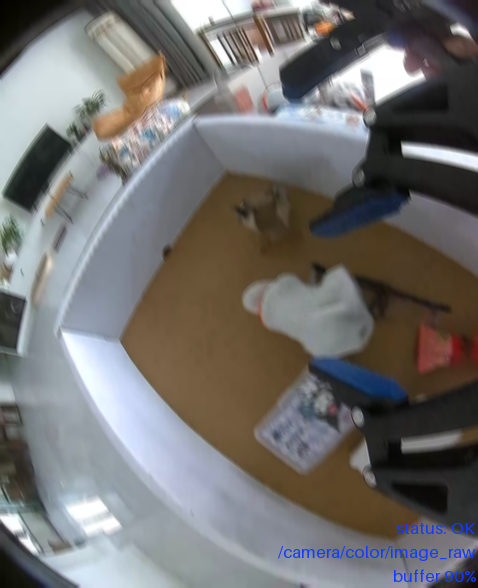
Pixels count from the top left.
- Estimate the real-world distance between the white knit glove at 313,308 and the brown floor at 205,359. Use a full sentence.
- From the white knit glove at 313,308 to the brown floor at 205,359 it is 12.7 cm.
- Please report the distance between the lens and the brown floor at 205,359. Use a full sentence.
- In camera coordinates, the brown floor at 205,359 has a depth of 22.3 cm.
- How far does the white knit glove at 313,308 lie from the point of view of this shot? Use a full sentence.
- The white knit glove at 313,308 appears at a camera distance of 15.1 cm.
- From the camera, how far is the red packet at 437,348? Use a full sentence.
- From the lens, the red packet at 437,348 is about 14.6 cm away.
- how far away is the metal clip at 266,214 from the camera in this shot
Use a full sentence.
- From where the picture was taken, the metal clip at 266,214 is about 17.7 cm away.
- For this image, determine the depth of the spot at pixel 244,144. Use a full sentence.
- The spot at pixel 244,144 lies at roughly 19.7 cm from the camera.
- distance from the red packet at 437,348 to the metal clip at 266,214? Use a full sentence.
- The estimated distance from the metal clip at 266,214 to the red packet at 437,348 is 18.9 cm.
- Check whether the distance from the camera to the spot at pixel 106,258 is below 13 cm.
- No
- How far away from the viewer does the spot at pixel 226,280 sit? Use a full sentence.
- The image puts the spot at pixel 226,280 at a depth of 23.6 cm.
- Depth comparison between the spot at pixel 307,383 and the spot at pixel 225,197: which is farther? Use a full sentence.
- Between the spot at pixel 225,197 and the spot at pixel 307,383, the one that lies farther from the camera is the spot at pixel 225,197.
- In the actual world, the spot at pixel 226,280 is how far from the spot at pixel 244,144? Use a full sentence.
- A string stretched from the spot at pixel 226,280 to the spot at pixel 244,144 would measure 14.9 cm.
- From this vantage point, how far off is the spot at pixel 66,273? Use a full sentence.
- The distance between the lens and the spot at pixel 66,273 is 143.5 cm.
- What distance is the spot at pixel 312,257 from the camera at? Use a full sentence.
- The distance from the camera to the spot at pixel 312,257 is 21.1 cm.
